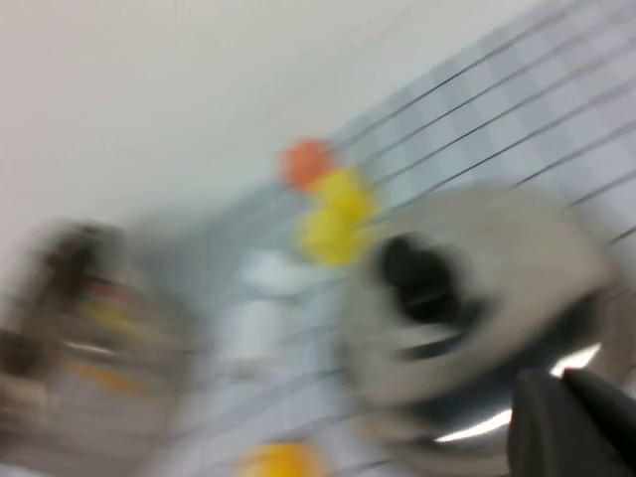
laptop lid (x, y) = not found
the lid at (x=537, y=268) z-depth (millimeters) = 388
